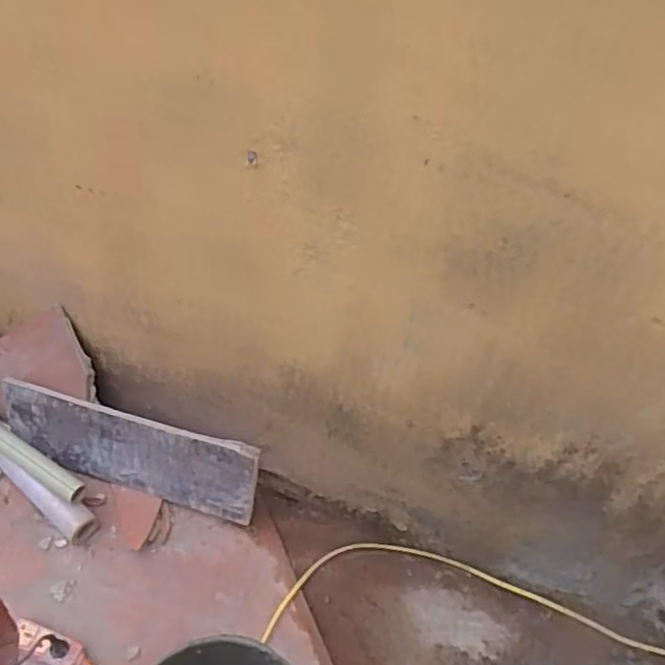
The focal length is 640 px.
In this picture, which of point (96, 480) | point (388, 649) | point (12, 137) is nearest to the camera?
point (12, 137)

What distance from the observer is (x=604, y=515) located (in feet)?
4.044

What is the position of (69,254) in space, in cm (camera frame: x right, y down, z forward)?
(-55.9, -16.5, 133.2)

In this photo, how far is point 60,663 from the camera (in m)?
1.257

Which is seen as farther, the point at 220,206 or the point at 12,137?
the point at 12,137

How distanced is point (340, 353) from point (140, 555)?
2.314 feet

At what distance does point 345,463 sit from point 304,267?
0.507 meters

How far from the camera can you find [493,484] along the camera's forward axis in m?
1.285

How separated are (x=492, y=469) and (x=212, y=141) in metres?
0.803

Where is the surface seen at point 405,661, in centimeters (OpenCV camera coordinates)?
(15.3, 69.7, 135.5)

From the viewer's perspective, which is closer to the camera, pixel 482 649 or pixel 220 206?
pixel 220 206

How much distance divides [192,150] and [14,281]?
68.9 centimetres

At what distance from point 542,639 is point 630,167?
1.047 m

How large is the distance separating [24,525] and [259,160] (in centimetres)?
108.1

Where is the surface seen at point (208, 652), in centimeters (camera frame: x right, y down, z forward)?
(-19.3, 50.0, 98.9)

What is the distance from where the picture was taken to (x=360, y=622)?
1406mm

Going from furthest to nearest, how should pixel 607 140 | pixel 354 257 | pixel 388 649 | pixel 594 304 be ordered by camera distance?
1. pixel 388 649
2. pixel 354 257
3. pixel 594 304
4. pixel 607 140

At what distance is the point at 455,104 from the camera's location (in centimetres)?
84.4

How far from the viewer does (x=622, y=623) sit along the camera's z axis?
1.452 m

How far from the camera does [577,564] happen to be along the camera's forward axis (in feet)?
4.452

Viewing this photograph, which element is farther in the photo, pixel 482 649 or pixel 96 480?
pixel 96 480

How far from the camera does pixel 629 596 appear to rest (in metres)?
1.370

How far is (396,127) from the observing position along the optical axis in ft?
2.921
